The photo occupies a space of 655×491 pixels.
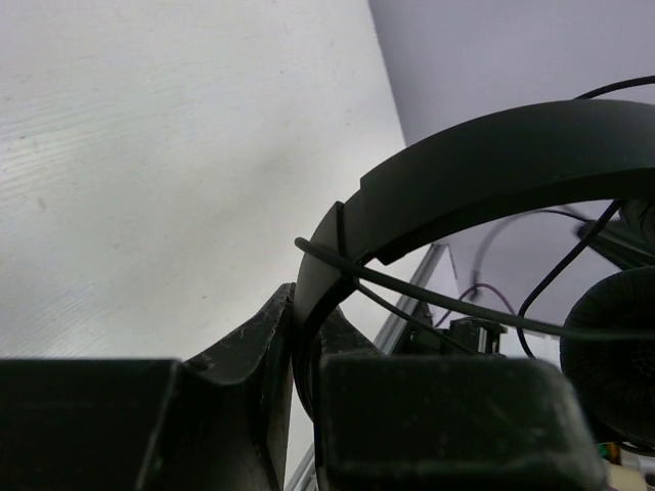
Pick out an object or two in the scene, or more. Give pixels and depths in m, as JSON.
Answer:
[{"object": "round earcup", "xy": [614, 348], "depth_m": 0.158}, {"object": "curved headband", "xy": [481, 169], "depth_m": 0.073}]

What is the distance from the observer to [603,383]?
15.8cm

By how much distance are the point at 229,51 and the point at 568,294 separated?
2.495ft

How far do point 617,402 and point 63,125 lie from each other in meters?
0.338

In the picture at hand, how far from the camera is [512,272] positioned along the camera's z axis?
86.3 cm

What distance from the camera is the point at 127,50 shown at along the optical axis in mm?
306

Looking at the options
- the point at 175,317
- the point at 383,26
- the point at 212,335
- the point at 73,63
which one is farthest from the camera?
the point at 383,26

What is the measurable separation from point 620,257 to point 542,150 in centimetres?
27.8

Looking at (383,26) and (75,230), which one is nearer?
(75,230)

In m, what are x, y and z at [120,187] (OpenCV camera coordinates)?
(-0.147, -0.046, 0.295)

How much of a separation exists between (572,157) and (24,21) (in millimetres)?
319

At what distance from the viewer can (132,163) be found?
30.4 cm

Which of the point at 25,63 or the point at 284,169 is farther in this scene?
the point at 284,169

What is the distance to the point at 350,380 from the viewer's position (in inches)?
1.32

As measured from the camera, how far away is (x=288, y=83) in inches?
18.56

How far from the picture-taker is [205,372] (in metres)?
0.070

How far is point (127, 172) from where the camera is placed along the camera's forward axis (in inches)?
11.81

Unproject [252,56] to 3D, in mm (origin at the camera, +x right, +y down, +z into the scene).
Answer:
(-71, -204, 423)
